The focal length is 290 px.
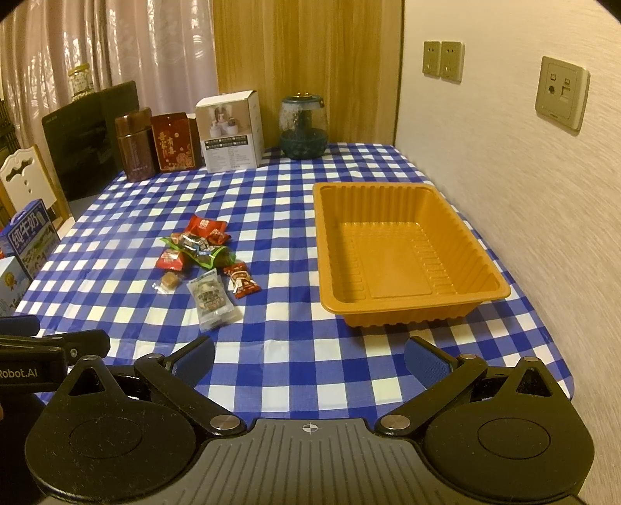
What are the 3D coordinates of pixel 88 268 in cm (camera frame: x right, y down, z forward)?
(-39.6, -0.1, 41.6)

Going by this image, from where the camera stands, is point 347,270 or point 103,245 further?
point 103,245

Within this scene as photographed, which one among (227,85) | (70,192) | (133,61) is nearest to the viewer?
(227,85)

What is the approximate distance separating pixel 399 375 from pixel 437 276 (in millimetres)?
173

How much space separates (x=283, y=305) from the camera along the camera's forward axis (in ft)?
1.164

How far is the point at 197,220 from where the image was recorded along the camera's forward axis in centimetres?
47.1

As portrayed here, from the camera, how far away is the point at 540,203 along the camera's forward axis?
30.0cm

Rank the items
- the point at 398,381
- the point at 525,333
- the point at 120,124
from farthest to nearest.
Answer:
1. the point at 120,124
2. the point at 525,333
3. the point at 398,381

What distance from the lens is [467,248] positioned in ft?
1.135

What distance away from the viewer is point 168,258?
15.73 inches

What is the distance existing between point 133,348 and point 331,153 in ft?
2.182

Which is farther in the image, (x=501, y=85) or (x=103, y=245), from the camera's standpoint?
(x=103, y=245)

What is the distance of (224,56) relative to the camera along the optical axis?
596 millimetres

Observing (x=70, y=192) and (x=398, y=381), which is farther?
(x=70, y=192)

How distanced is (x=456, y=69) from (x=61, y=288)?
83.9cm

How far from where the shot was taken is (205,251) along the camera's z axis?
39.0 centimetres

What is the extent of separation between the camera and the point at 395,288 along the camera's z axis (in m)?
0.372

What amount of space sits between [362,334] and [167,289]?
0.274 meters

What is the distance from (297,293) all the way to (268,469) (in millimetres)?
326

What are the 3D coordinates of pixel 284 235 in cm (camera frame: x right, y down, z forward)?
(-3.7, -5.3, 46.8)

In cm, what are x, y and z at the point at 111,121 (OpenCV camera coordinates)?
(-67.0, -50.3, 72.9)

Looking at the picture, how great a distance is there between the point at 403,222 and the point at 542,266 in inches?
9.94

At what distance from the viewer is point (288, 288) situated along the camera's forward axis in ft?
1.242
